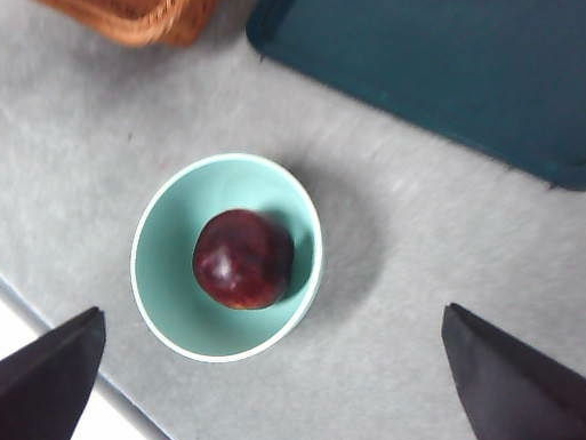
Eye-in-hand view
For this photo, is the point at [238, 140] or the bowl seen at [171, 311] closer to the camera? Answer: The bowl seen at [171, 311].
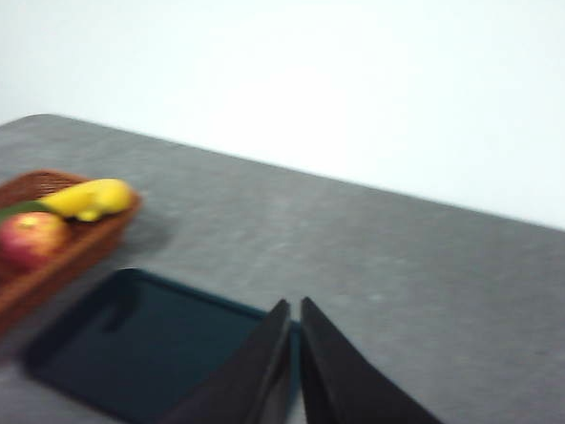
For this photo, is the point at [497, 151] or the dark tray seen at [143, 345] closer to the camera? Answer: The dark tray seen at [143, 345].
